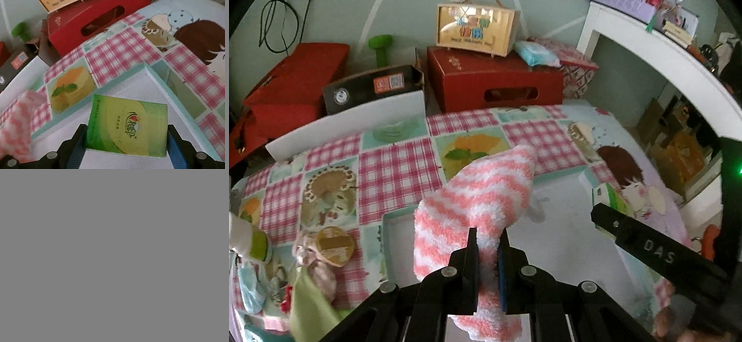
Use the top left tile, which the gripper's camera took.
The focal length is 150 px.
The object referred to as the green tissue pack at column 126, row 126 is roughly 6.0 centimetres long.
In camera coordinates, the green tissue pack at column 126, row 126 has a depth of 10.6 centimetres.
